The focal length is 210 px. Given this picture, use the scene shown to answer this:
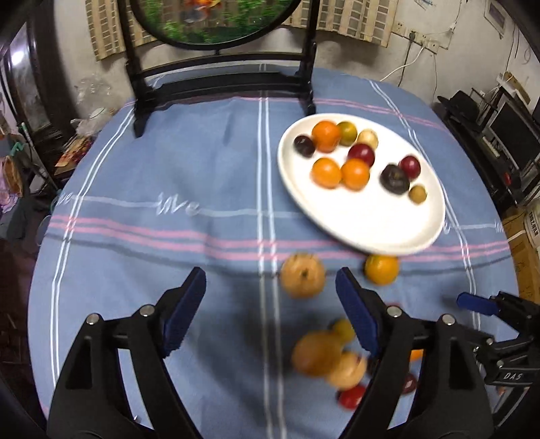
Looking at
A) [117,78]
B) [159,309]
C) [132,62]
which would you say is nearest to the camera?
[159,309]

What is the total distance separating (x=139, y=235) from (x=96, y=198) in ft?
0.394

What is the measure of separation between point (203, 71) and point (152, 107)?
0.708ft

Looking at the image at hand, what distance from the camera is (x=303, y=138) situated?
26.6 cm

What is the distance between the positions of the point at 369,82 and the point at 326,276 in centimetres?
54.5

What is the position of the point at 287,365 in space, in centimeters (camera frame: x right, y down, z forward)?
(1.7, 14.4, 15.8)

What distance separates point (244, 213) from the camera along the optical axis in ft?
0.788

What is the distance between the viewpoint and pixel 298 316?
0.611 ft

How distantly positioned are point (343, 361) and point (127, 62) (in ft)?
1.759

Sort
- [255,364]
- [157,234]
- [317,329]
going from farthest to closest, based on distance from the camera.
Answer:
[157,234] → [317,329] → [255,364]

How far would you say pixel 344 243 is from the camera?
0.226 metres

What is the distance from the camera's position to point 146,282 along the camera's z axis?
0.618ft

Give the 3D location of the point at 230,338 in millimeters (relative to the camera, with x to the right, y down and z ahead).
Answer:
(-37, 119, 170)

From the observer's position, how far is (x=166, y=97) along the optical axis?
0.347 meters

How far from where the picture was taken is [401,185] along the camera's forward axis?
245 mm

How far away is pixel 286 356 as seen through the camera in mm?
164

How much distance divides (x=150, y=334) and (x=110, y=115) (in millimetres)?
1179

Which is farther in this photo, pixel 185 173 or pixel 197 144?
pixel 197 144

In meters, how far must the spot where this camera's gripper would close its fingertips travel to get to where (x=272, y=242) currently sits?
0.092

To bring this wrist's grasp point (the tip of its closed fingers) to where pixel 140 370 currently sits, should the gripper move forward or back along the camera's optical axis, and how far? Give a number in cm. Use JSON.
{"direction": "back", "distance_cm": 9.1}

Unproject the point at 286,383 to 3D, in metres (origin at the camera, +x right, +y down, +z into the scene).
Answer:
(0.016, 0.161, 0.147)

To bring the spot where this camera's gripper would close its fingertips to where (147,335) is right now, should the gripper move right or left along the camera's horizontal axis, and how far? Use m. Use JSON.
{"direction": "left", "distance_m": 0.043}

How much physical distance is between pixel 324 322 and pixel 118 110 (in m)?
1.442

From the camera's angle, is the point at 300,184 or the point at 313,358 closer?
the point at 313,358

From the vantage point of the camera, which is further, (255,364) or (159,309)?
(255,364)

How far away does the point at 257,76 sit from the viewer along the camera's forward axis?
0.344m

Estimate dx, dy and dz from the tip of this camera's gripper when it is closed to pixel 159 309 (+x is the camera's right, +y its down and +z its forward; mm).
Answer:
(-46, 5, -59)
